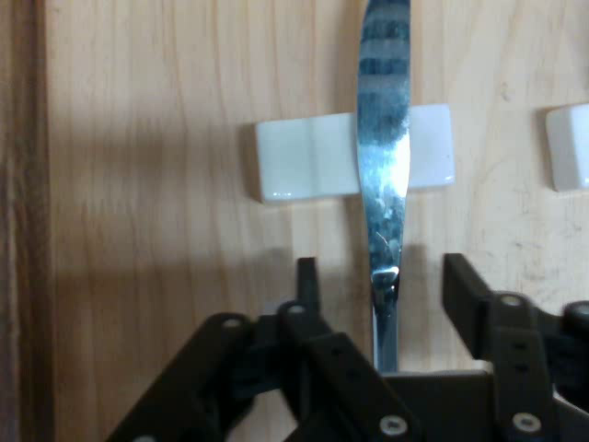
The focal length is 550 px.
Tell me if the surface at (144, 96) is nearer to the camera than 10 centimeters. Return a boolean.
false
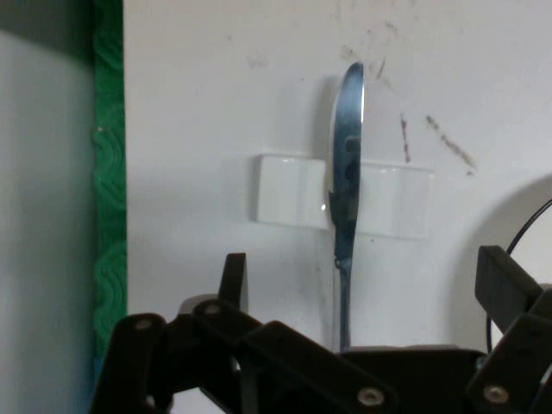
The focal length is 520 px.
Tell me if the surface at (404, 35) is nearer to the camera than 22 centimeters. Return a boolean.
false
